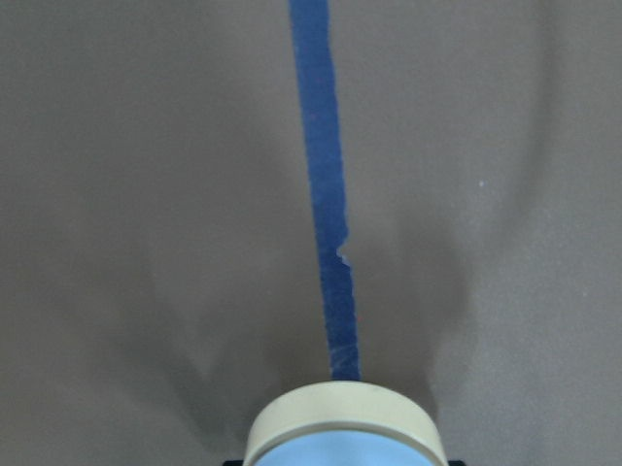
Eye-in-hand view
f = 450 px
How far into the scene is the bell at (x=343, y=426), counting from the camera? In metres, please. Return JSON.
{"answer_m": 0.115}
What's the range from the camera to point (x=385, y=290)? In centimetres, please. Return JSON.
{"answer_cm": 13.9}
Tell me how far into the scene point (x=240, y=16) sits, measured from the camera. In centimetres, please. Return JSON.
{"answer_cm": 11.4}
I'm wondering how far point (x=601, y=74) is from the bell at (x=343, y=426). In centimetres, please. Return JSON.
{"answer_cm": 11.2}
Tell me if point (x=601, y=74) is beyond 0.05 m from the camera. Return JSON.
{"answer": true}
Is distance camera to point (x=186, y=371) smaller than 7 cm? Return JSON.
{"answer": false}
